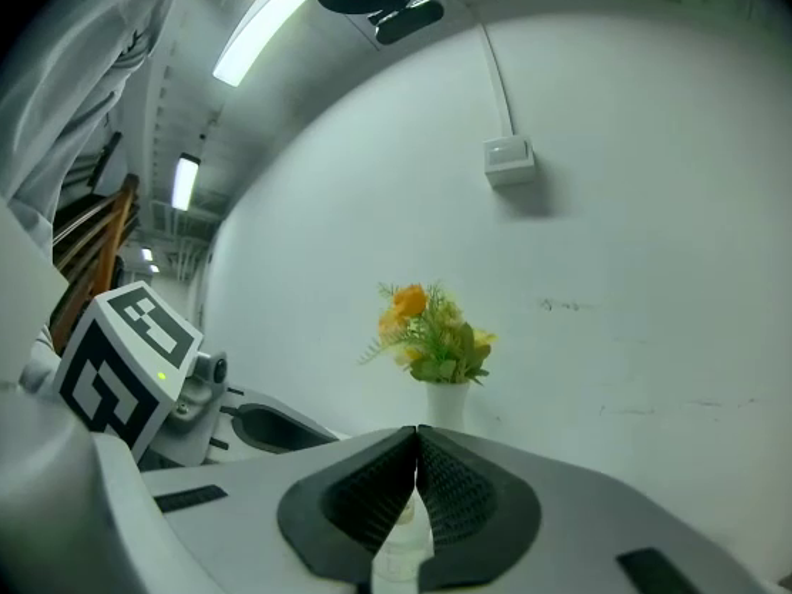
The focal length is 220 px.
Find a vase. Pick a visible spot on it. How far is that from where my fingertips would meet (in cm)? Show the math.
Where the fingertips would meet: at (408, 409), depth ≈ 10.7 cm
Vase: at (447, 409), depth ≈ 23.5 cm
Ahead = object depth − fingertip depth = 23.5 − 10.7 = 12.8 cm
Right of the fingertips ≈ 3.6 cm
Down from the fingertips ≈ 6.5 cm
Total distance = √(ahead² + right² + down²) = √(12.8² + 3.6² + 6.5²) = 14.8 cm
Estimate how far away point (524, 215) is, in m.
0.334
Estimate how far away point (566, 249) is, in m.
0.294
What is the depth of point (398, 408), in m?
0.409
